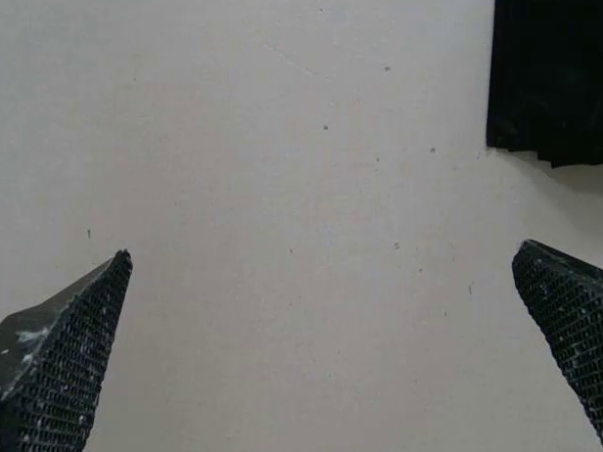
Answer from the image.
the point at (545, 32) depth - 441 mm
depth of the point at (519, 46) - 450 mm
the point at (365, 257) range from camera - 499 mm
the point at (345, 206) distance from viewpoint - 492 mm
the point at (416, 351) depth (from camera) - 513 mm
